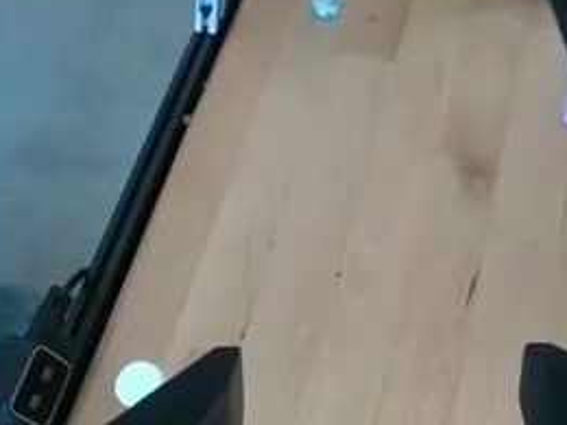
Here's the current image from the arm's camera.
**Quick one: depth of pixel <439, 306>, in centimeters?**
45.4 centimeters, roughly.

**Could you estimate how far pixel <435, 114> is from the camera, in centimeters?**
Around 53.0 centimeters.

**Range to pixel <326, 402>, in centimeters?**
Somewhere near 43.5 centimeters.

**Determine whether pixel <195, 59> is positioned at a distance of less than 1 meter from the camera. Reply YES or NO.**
YES

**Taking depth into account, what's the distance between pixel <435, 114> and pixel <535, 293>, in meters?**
Straight line: 0.160 meters.

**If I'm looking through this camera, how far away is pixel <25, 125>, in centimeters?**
Maybe 174.2 centimeters.

